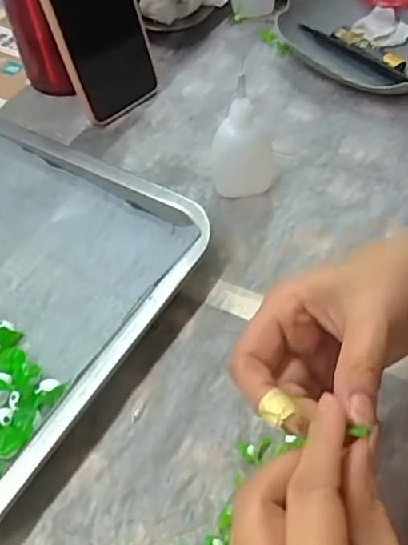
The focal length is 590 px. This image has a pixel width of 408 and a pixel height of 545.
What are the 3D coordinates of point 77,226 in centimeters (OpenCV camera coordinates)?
(-9.1, -3.4, 42.8)

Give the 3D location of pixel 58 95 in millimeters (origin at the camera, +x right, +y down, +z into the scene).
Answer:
(-130, -159, 521)

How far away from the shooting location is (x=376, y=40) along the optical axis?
1.751 feet

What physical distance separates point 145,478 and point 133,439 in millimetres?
22

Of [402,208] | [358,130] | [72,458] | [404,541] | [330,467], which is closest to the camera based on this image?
[330,467]

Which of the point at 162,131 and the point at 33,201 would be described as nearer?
the point at 33,201

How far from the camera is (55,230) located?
42.7 cm

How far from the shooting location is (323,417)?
0.233m

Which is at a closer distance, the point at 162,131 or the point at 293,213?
the point at 293,213

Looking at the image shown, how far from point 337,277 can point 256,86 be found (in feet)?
0.950

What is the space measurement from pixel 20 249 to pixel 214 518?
0.726ft

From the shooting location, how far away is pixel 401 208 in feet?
1.384

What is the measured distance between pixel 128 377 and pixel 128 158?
189 millimetres

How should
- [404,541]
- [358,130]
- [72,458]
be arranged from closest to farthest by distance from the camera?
[404,541], [72,458], [358,130]

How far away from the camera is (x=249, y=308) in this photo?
383 mm

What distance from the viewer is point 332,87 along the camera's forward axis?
0.504 meters

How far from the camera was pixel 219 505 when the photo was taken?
315 millimetres

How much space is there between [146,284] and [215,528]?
153 mm

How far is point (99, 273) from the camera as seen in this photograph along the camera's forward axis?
40.3cm

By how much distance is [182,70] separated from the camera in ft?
1.757

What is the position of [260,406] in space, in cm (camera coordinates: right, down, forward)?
(2.3, 5.4, 24.6)

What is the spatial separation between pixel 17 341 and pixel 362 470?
0.229 meters

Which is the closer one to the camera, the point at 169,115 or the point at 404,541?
the point at 404,541
